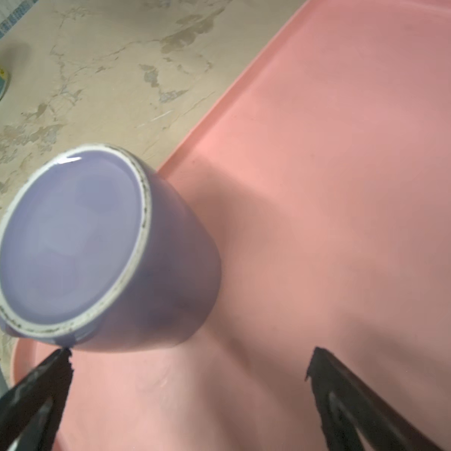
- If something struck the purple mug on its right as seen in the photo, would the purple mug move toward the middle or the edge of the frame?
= the edge
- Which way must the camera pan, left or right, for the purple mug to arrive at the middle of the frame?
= left
